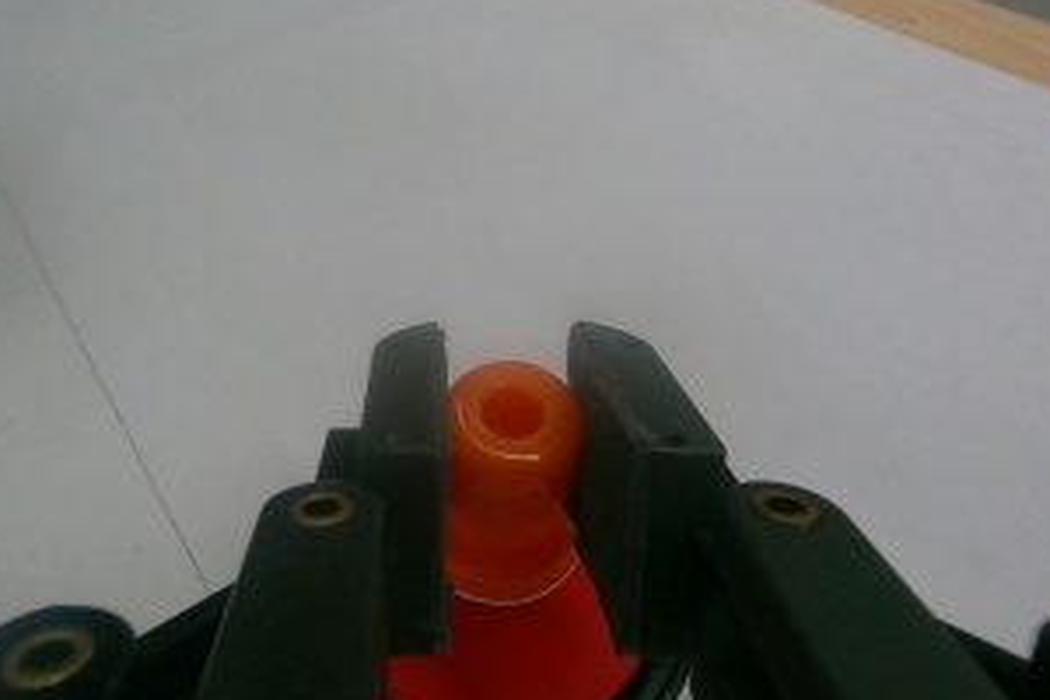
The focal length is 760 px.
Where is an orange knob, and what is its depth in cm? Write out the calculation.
Location: (516, 411)
Edge pixels: (514, 362), (514, 600)
Apparent size = 600 - 362 = 238 px
True size ≈ 3.2 cm
Distance from the camera = focal length × true size / apparent size = 760 × 3.2 / 238 = 10.2 cm
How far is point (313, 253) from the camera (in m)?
0.21
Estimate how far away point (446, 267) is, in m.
0.20
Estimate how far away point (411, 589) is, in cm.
7.8
